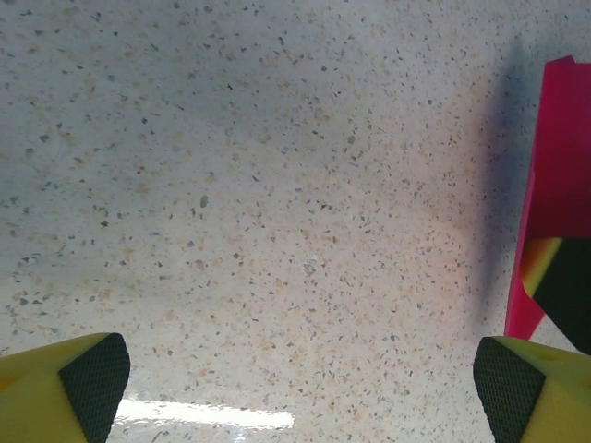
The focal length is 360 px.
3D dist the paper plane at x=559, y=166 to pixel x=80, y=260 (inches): 10
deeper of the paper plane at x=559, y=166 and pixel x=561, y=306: paper plane at x=559, y=166
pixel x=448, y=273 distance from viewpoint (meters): 0.23
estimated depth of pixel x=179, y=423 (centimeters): 16
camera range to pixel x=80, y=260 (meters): 0.14
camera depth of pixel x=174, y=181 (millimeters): 156
